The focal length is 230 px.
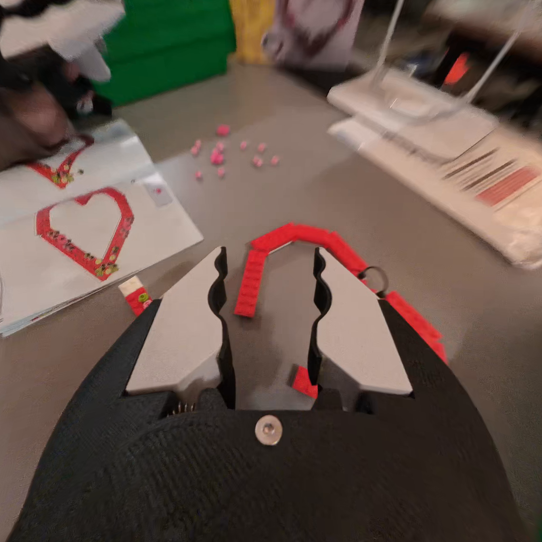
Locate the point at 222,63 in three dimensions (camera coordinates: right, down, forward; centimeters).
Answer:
(-8.3, -35.2, 39.2)

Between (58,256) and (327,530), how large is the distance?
27.6cm

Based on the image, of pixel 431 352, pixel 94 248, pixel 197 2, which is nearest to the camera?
pixel 431 352

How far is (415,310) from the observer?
0.19 m

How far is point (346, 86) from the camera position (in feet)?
1.30

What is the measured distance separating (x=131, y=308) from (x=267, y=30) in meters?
0.50

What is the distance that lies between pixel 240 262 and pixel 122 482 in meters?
0.18

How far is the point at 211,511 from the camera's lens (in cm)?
4.0

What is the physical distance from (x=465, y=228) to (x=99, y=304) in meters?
0.37

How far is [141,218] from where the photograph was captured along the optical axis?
24.0cm

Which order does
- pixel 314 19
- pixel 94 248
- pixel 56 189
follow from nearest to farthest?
pixel 94 248
pixel 56 189
pixel 314 19

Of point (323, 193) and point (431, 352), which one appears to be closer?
point (431, 352)

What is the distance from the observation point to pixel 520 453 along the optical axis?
0.515 feet

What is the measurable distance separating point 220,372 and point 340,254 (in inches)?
6.84

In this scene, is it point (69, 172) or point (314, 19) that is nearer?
point (69, 172)

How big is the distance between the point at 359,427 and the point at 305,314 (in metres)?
0.15

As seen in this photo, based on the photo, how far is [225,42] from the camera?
37.2 cm

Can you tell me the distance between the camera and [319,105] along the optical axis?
36.8cm

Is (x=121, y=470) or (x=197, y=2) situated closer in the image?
(x=121, y=470)

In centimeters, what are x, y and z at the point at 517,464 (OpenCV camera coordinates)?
(16.3, 12.8, 15.4)

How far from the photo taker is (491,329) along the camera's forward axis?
19.9cm

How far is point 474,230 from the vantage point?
0.25 m

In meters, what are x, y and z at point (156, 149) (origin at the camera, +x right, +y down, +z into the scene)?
(-0.148, -0.158, 0.299)
